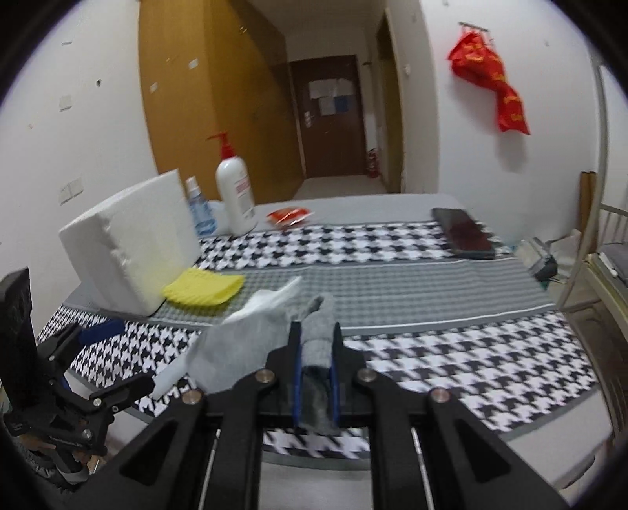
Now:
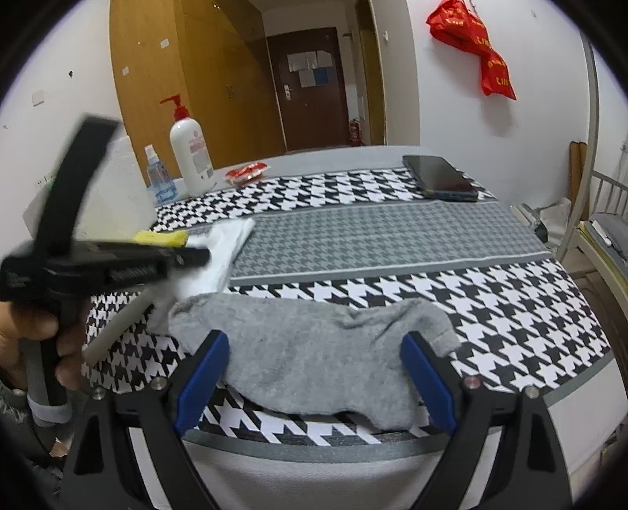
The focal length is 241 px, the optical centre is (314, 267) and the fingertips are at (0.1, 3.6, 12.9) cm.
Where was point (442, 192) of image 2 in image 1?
[468, 251]
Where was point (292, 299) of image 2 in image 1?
[356, 350]
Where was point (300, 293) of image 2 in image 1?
[362, 345]
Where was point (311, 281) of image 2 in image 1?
[368, 334]
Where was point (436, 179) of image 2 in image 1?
[462, 237]
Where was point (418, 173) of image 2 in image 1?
[447, 228]
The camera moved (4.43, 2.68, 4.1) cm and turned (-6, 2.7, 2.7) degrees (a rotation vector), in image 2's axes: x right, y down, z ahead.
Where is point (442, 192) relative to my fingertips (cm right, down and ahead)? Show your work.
Match in image 1: (468, 251)
Lens distortion: too large to triangulate
Estimated depth ≈ 24.2 cm
Right of the camera ≈ 14.8 cm
Down from the camera ≈ -8.7 cm
From the fingertips = (right, down, depth) − fingertips = (14.8, -8.7, 24.2) − (0.1, 3.6, 12.9) = (14.7, -12.3, 11.3) cm
Between the fingers? no
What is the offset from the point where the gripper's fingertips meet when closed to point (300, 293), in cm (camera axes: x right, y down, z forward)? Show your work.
Match in image 1: (362, 345)
Lens distortion: small
Corrected for the turn = (362, 345) rotated by (6, -2.7, -2.7) degrees = (352, 315)
Disparity in x = 352 − 300 = 52 px
Pixels from centre = 352 − 314 = 38 px
Depth = (focal length × move right − pixels from centre × move ahead) / disparity = (241 × 4.43 − 38 × 4.1) / 52 = (1067.63 − 155.8) / 52 = 911.83 / 52 = 17.5 cm
Right of the camera = (x − centre x) × depth / focal length = (300 − 314) × 17.5 / 241 = -1.0 cm
Down from the camera = (y − centre y) × depth / focal length = (293 − 267) × 17.5 / 241 = 1.9 cm
From the fingertips = (right, down, depth) − fingertips = (-1.0, 1.9, 17.5) − (0.1, 3.6, 12.9) = (-1.1, -1.7, 4.6) cm
Between the fingers? no
